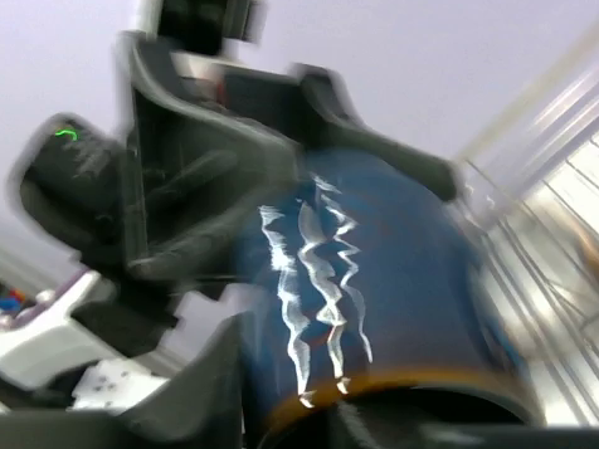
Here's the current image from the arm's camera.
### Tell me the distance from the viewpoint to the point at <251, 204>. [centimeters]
approximately 13.7 centimeters

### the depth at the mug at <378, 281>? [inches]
approximately 4.0 inches

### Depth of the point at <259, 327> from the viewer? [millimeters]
approximately 107 millimeters

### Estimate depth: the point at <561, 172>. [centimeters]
approximately 58.0 centimeters

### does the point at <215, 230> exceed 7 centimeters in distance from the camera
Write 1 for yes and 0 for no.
1

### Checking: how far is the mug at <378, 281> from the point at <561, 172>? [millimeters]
approximately 562 millimeters

